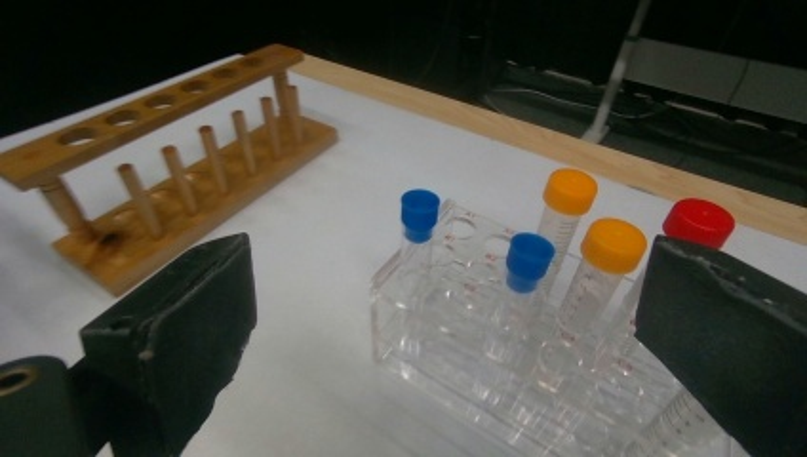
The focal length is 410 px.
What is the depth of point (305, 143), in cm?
38.7
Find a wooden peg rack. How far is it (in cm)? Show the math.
Position in the image: (122, 244)
Opposite edges: (65, 222), (304, 117)
Apparent span = √((304 − 65)² + (222 − 117)²) = 261 px
Real span ≈ 19.3 cm
Depth = focal length × real span / apparent span = 410 × 19.3 / 261 = 30.3 cm
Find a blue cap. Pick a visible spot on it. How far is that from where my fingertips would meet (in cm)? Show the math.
Where the fingertips would meet: at (435, 259), depth ≈ 11.2 cm
Blue cap: at (419, 200), depth ≈ 17.2 cm
Forward = object depth − fingertip depth = 17.2 − 11.2 = 6.0 cm
Right of the fingertips ≈ -0.2 cm
Down from the fingertips ≈ -2.0 cm
Distance = √(forward² + right² + down²) = √(6.0² + (-0.2)² + (-2.0)²) = 6.3 cm
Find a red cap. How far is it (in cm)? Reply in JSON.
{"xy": [699, 223], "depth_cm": 15.0}
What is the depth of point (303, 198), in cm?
35.3
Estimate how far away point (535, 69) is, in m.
2.122
